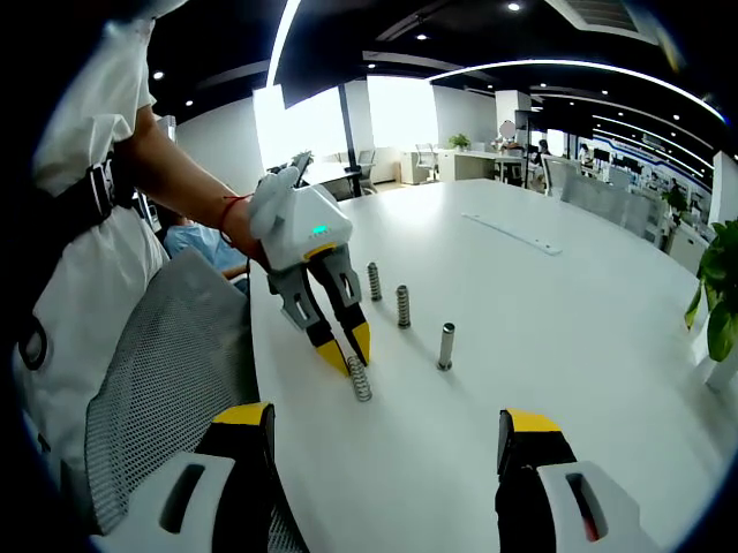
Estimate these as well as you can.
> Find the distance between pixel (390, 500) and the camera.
~15 cm
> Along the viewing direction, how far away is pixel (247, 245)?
~22 cm
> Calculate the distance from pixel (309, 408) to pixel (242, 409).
~11 cm
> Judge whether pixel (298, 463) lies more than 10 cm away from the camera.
yes
